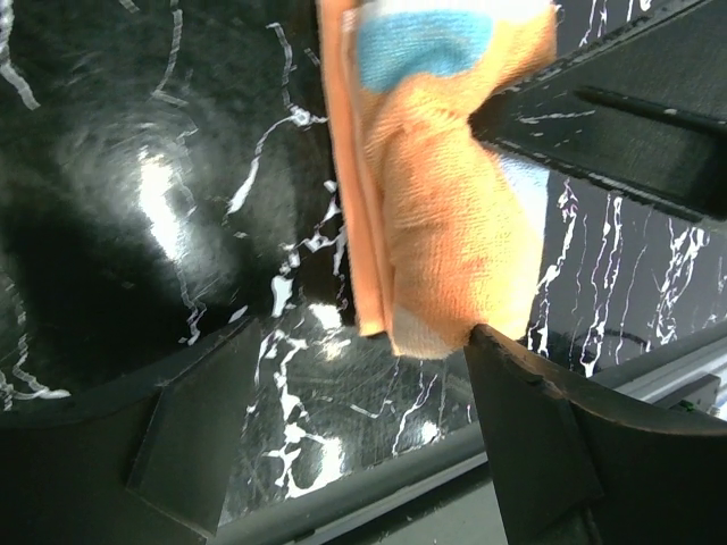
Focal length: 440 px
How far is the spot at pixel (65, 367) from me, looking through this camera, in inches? 4.9 inches
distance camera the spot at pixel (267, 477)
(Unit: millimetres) 171 millimetres
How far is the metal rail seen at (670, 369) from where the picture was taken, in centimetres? 39.4 centimetres
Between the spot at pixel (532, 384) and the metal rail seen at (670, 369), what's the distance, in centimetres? 38.8 centimetres
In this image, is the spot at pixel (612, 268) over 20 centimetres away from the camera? yes
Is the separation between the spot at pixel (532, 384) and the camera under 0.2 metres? yes
